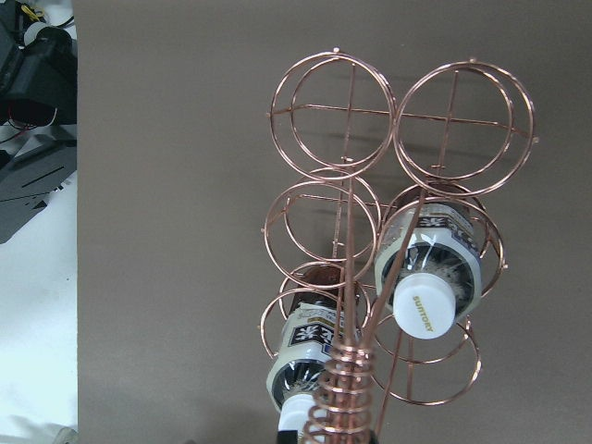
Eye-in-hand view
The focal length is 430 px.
> In three-dimensional space, how far apart are the twisted handle at (344, 371) and the spot at (242, 376), in inches? No need to be exact.
14
> In three-dimensional space, how far apart are the spot at (214, 357) and the spot at (58, 343), in inches? No need to be exact.
12
> In three-dimensional space, how far apart are the spot at (365, 237) and the spot at (456, 395), in inches? No need to be exact.
8
> In three-dimensional space, how far apart are the spot at (264, 44) and the spot at (434, 241), in inches? No need to be exact.
11
> Checking: how far is the twisted handle at (344, 371) from my camera right now, in inches? No need to be exact.
8
